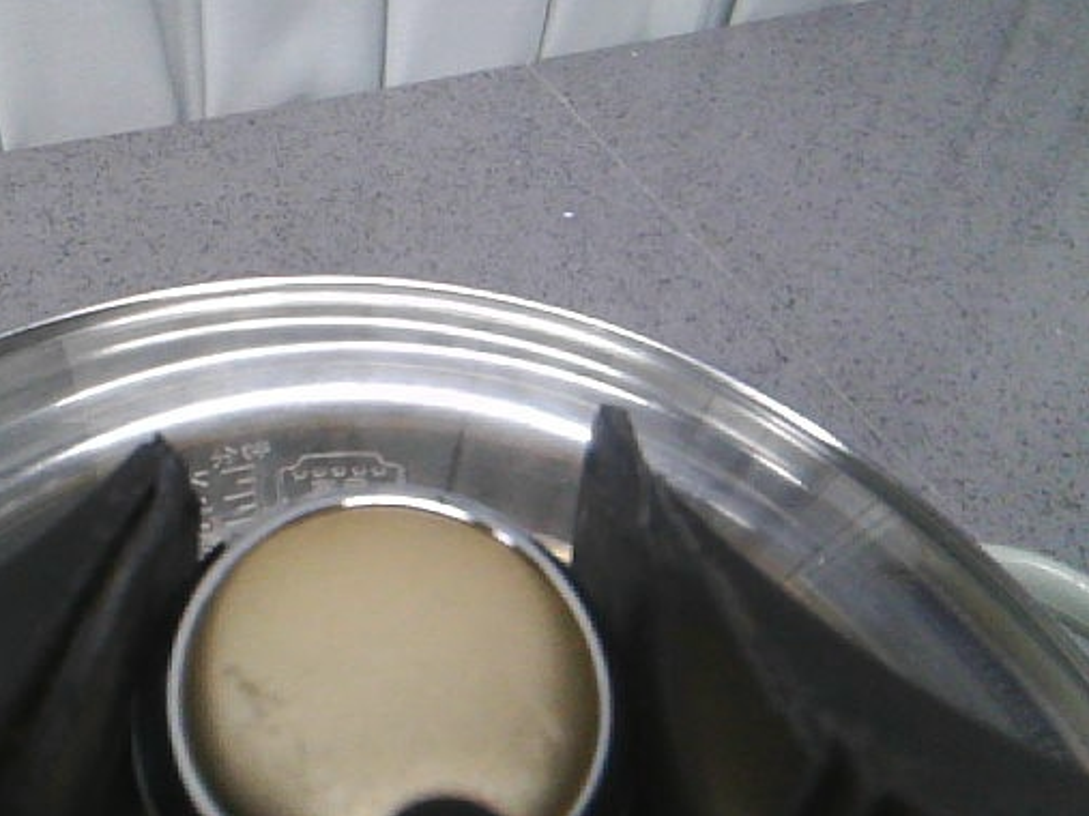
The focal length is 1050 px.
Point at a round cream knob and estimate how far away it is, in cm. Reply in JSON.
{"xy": [389, 686], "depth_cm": 9.1}
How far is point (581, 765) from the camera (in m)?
0.088
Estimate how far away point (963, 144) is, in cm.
54.0
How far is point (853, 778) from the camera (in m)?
0.066
